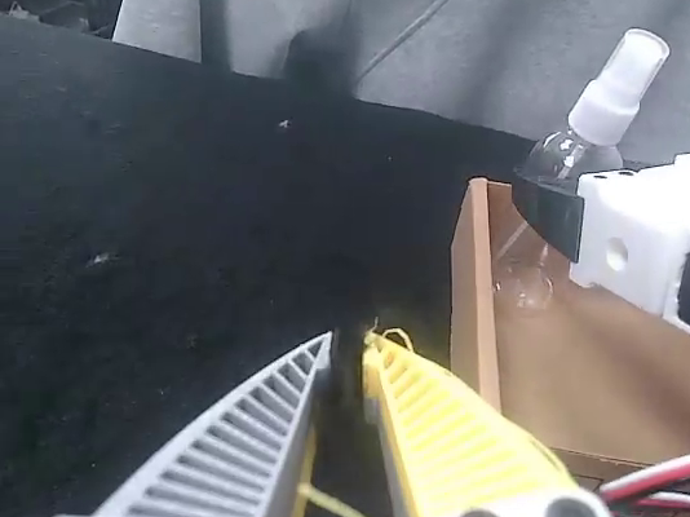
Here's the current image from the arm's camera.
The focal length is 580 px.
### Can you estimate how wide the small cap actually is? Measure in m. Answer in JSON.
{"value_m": 0.020}

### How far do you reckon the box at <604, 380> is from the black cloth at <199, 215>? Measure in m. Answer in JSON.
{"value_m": 0.234}

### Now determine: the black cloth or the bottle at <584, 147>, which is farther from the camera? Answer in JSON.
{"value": "black cloth"}

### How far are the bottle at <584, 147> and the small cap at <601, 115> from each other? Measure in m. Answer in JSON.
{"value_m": 0.016}

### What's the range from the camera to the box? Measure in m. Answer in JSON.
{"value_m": 0.282}

